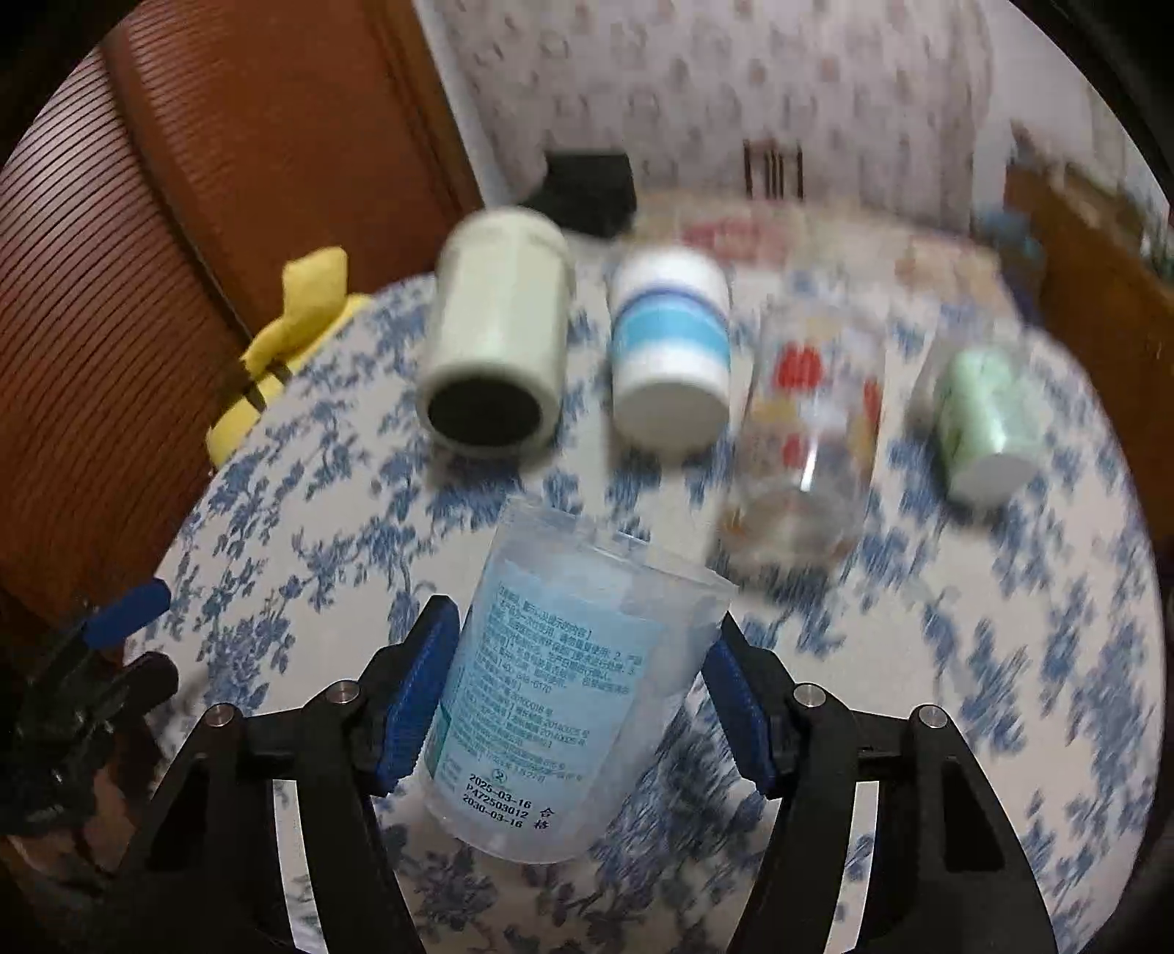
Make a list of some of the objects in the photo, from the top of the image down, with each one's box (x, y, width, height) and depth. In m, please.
white bottle: [417, 208, 158, 248]; 0.187 m
white bottle: [609, 247, 122, 206]; 0.187 m

